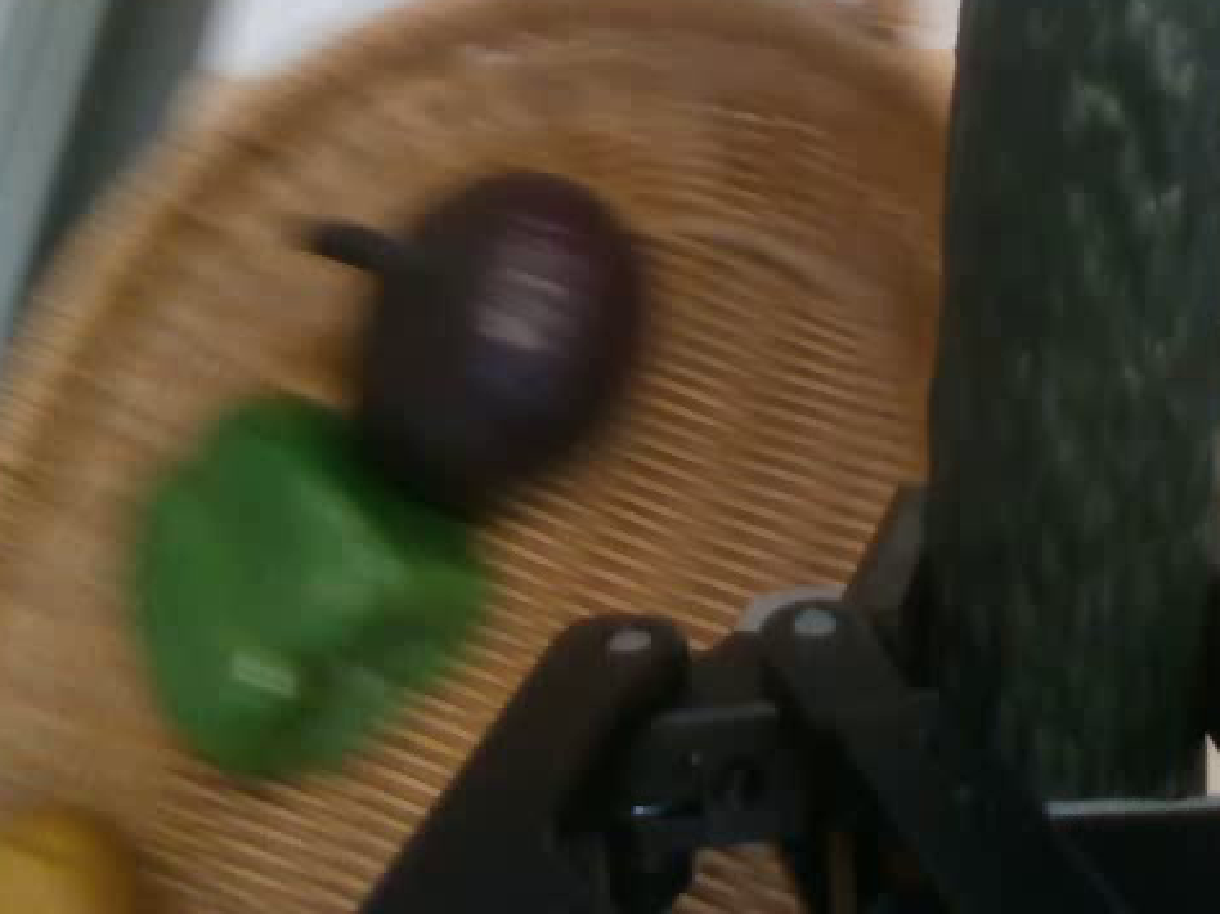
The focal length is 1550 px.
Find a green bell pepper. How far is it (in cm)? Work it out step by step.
Position in the image: (305, 593)
Edges: (163, 479), (396, 702)
Size in the image = √((396 - 163)² + (702 - 479)²) = 323 px
Actual size ≈ 7.4 cm
Distance from the camera = focal length · actual size / size in the image = 1550 · 7.4 / 323 = 35.5 cm
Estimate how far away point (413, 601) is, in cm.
35.2
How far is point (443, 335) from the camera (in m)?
0.35
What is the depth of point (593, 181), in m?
0.40
